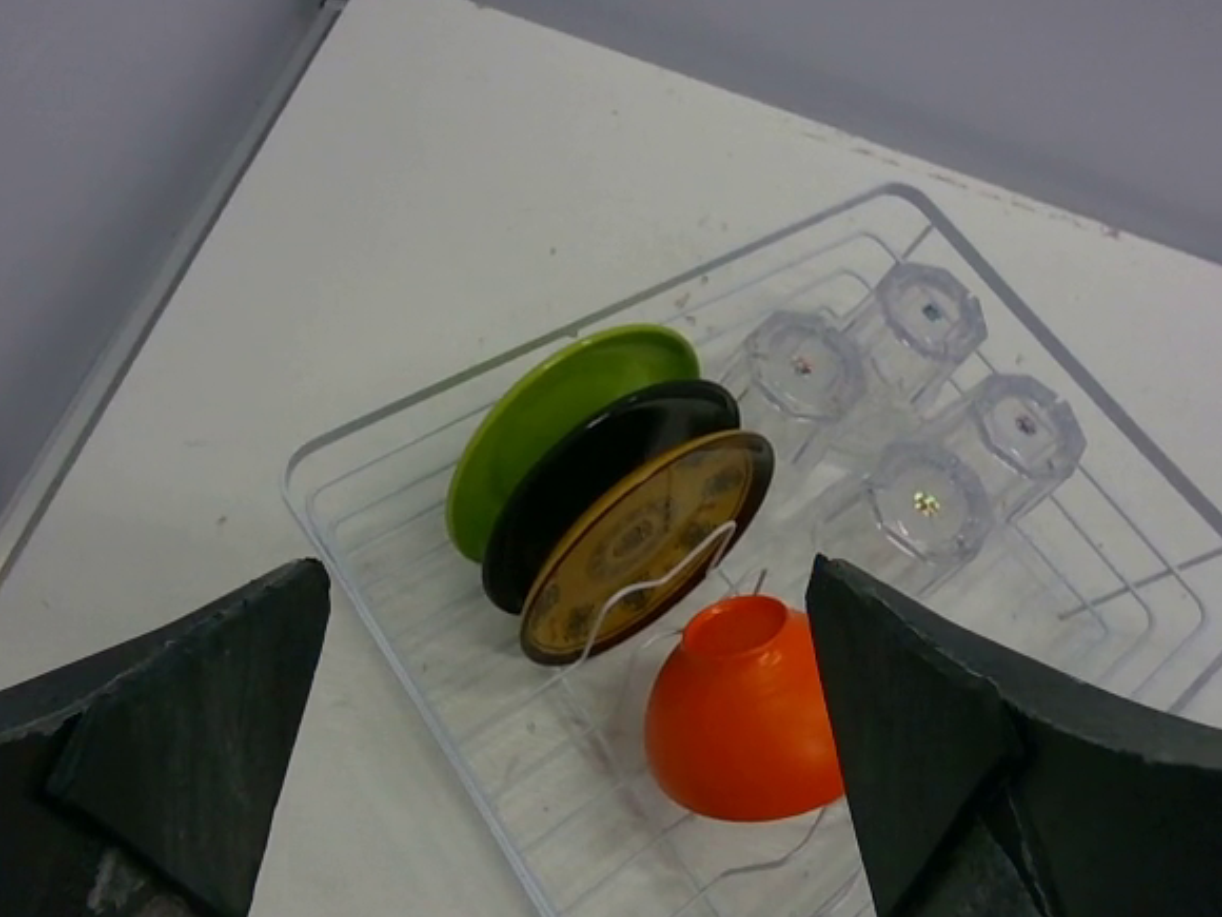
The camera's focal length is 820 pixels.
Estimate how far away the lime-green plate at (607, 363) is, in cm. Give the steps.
Real size ≈ 12.8 cm
Opposite edges: (447, 513), (667, 329)
Apparent size = √((667 − 447)² + (513 − 329)²) = 287 px
Depth = focal length × real size / apparent size = 820 × 12.8 / 287 = 36.6 cm
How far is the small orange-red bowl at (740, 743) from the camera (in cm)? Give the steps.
Real size ≈ 8.9 cm
Opposite edges: (711, 606), (755, 821)
Apparent size = √((755 − 711)² + (821 − 606)²) = 219 px
Depth = focal length × real size / apparent size = 820 × 8.9 / 219 = 33.3 cm
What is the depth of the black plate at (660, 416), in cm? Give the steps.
Real size ≈ 13.0 cm
Opposite edges: (483, 574), (710, 382)
Apparent size = √((710 − 483)² + (574 − 382)²) = 297 px
Depth = focal length × real size / apparent size = 820 × 13.0 / 297 = 35.9 cm
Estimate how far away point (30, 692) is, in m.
0.089
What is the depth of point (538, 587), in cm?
33.5
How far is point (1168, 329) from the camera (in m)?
0.661
